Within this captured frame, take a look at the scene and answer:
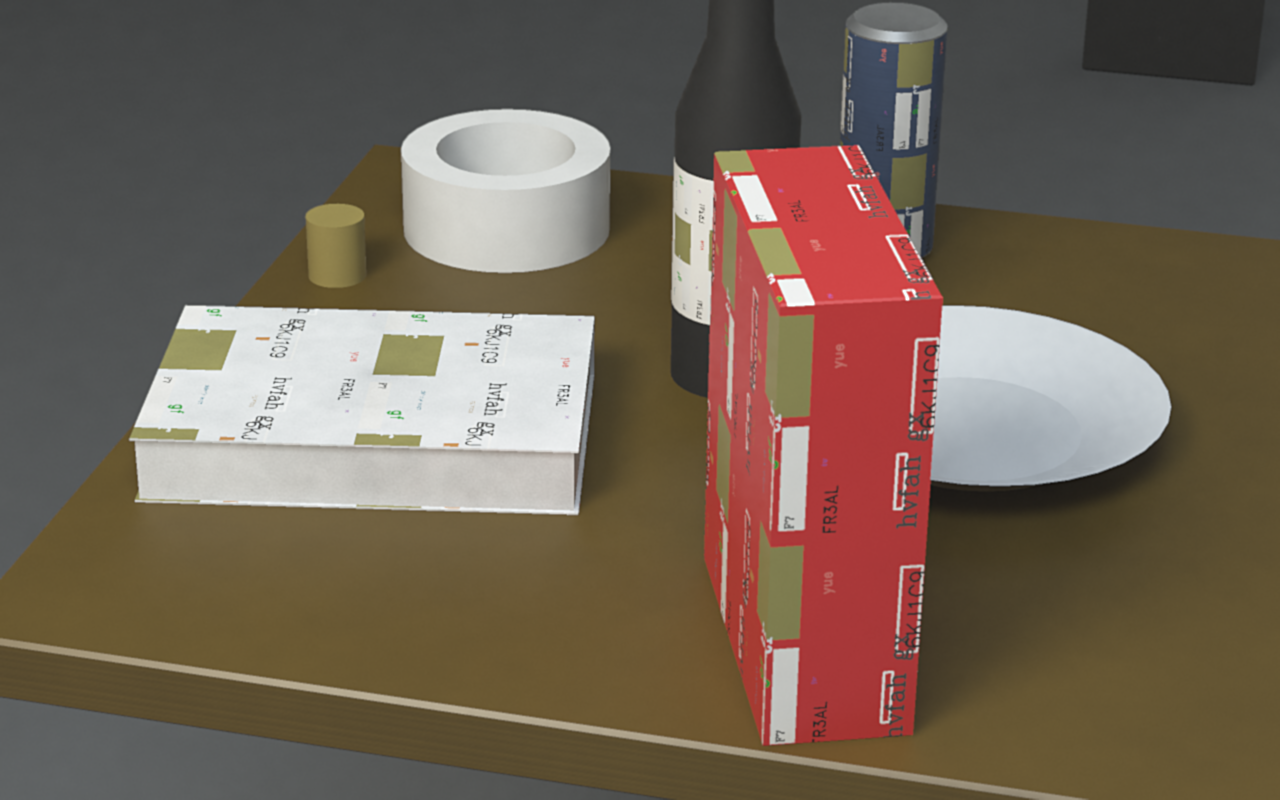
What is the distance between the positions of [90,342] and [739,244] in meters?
1.97

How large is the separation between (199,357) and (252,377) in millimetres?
34

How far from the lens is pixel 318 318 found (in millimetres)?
1343

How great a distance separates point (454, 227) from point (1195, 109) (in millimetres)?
2280

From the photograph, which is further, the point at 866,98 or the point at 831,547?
the point at 866,98

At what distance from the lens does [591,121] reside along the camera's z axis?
3512 millimetres

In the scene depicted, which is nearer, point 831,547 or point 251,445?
point 831,547

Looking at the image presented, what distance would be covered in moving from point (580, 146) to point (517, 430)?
30.0cm

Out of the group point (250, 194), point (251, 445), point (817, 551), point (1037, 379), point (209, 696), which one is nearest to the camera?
point (817, 551)

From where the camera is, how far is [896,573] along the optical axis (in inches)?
41.47

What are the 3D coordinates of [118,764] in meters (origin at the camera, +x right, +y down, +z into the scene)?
(-0.428, 0.299, 2.257)

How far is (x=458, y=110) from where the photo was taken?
11.614 ft

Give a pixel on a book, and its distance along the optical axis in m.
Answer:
[369,410], 1.259 m

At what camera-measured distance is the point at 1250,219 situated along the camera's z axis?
3261mm

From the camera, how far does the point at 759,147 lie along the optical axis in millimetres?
1281

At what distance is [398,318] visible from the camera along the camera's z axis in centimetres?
134.4

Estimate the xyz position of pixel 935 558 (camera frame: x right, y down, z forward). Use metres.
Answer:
(0.130, 0.070, 1.212)

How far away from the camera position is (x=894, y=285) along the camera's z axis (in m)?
1.01

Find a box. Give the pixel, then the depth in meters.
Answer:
(819,441), 1.021 meters
